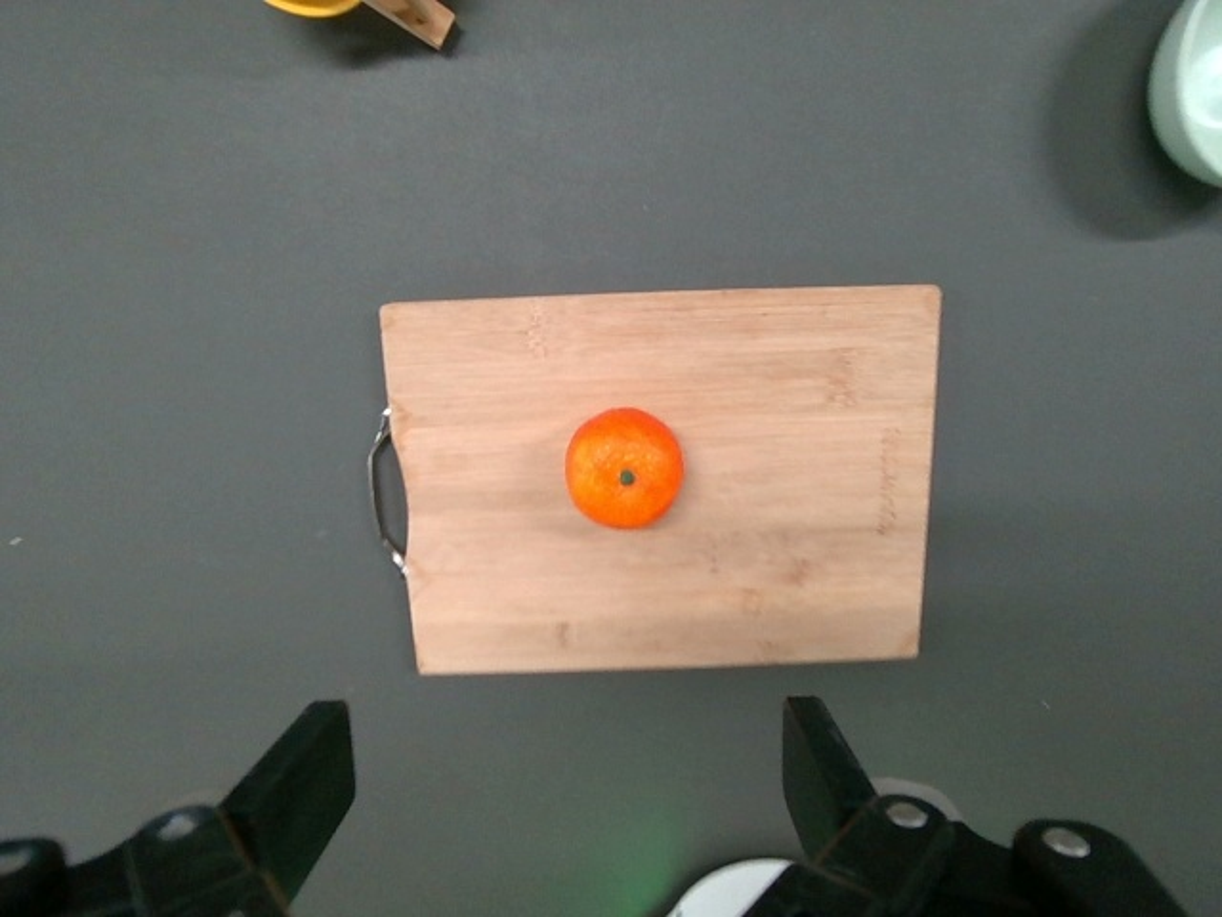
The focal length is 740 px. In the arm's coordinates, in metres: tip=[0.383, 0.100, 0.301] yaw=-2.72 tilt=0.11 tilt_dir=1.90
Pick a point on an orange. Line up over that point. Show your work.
Orange: at (625, 457)
Where the gripper would land: (602, 492)
Offset right in the picture ≈ 0.013 m
Offset up in the picture ≈ 0.019 m
Picture right, in the arm's axes = (cos(yaw), sin(yaw)) = (cos(-2.72), sin(-2.72)) = (-0.912, -0.409)
Picture up, in the arm's axes = (-sin(yaw), cos(yaw)) = (0.409, -0.912)
Move = offset right × picture right + offset up × picture up = 0.013 × (-0.912, -0.409) + 0.019 × (0.409, -0.912) = (-0.004, -0.023) m
New position = tip + move = (0.383, 0.100) + (-0.004, -0.023) = (0.379, 0.077) m
Distance to move = √((-0.004)² + (-0.023)²) = 0.023 m
Already lined up (within 0.02 m)? 0.023 ≥ 0.02, so no
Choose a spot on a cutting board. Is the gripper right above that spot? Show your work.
Cutting board: at (795, 392)
Where the gripper would land: (602, 492)
Offset right in the picture ≈ 0.115 m
Offset up in the picture ≈ 0.047 m
Picture right, in the arm's axes = (cos(yaw), sin(yaw)) = (cos(-2.72), sin(-2.72)) = (-0.912, -0.409)
Picture up, in the arm's axes = (-sin(yaw), cos(yaw)) = (0.409, -0.912)
Move = offset right × picture right + offset up × picture up = 0.115 × (-0.912, -0.409) + 0.047 × (0.409, -0.912) = (-0.086, -0.090) m
New position = tip + move = (0.383, 0.100) + (-0.086, -0.090) = (0.297, 0.010) m
Distance to move = √((-0.086)² + (-0.090)²) = 0.124 m
Lined up (within 0.02 m)? 0.124 ≥ 0.02, so no
